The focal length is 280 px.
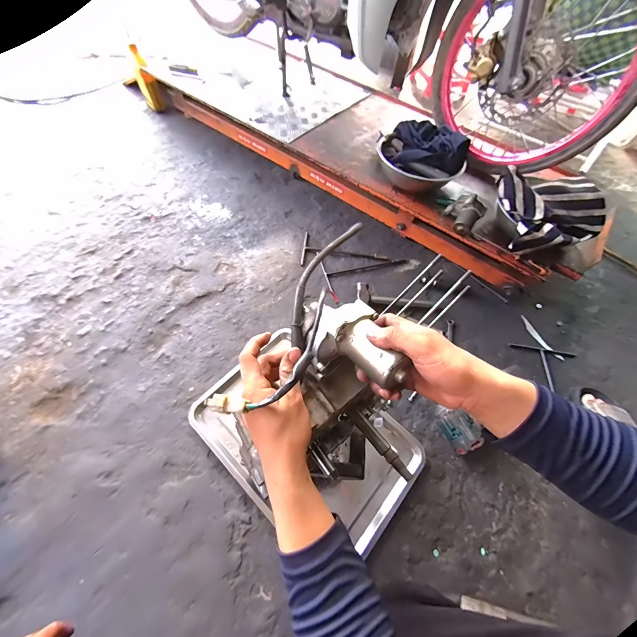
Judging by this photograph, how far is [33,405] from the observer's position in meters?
0.677

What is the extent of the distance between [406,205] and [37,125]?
67.44 inches

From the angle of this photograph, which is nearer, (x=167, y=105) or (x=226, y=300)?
(x=226, y=300)

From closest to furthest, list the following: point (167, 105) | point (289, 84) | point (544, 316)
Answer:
point (544, 316), point (289, 84), point (167, 105)

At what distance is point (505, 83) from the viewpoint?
73.5cm

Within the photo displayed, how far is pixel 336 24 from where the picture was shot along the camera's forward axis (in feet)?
2.750

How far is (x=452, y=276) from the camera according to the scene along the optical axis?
94.4 centimetres

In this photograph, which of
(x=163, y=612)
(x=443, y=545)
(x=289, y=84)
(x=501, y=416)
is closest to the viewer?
(x=501, y=416)

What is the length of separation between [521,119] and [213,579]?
1.370 m

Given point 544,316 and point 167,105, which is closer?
point 544,316

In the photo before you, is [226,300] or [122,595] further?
[226,300]

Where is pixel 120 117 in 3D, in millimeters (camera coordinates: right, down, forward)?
(-954, -968, 1323)

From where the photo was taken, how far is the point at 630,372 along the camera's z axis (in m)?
0.784

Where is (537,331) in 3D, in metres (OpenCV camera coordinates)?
(0.678, 0.041, 0.854)

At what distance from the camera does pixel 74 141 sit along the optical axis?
1217mm

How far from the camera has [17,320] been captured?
0.782 m

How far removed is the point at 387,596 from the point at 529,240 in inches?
31.78

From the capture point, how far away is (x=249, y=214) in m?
1.029

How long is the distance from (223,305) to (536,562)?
37.90 inches

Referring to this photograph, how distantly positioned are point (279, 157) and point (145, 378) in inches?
37.39

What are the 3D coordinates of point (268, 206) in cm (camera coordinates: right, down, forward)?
(-19.3, -43.0, 105.9)

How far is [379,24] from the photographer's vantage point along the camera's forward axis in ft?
2.464

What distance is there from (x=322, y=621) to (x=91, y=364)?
2.584 feet
